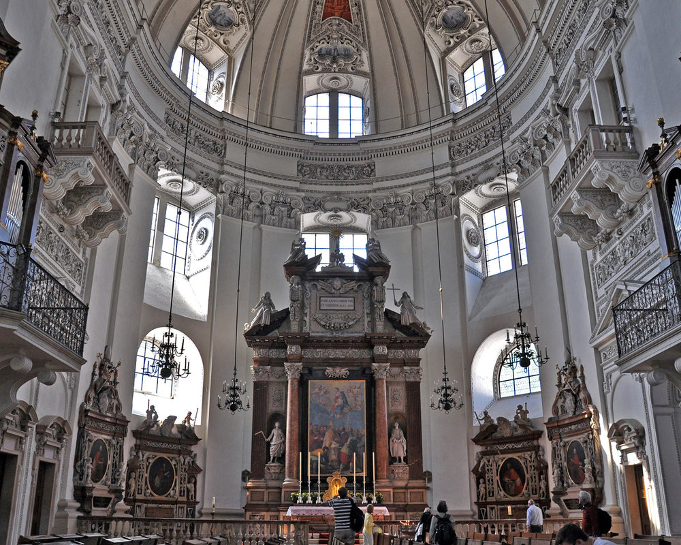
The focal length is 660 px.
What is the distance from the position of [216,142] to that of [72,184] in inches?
354

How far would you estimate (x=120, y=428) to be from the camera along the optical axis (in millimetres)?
15305

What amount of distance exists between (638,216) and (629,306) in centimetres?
241

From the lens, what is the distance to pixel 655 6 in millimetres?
11258

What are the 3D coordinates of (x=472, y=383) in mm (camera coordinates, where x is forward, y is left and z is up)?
(18531, -3724, -3112)

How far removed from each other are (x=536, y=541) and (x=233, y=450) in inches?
488

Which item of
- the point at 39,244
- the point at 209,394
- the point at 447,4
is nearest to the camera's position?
the point at 39,244

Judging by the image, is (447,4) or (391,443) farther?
(447,4)

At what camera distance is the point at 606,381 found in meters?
13.7

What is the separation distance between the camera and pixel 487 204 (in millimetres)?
21172

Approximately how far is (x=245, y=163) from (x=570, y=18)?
32.1 ft

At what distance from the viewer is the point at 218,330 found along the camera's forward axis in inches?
747

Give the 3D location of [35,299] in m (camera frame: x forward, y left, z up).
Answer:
(8.99, 4.17, -0.37)

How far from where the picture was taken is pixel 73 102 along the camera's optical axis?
1420 cm

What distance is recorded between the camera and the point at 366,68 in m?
23.7

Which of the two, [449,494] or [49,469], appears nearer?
[49,469]

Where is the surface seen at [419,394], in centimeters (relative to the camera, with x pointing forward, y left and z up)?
(1780, -212, -330)

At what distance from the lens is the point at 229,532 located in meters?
12.4

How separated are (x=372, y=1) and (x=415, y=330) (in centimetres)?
1194

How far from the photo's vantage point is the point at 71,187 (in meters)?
12.4

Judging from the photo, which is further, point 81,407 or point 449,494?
point 449,494

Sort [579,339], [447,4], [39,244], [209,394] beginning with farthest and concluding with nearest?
1. [447,4]
2. [209,394]
3. [579,339]
4. [39,244]

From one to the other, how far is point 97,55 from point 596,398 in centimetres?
1344
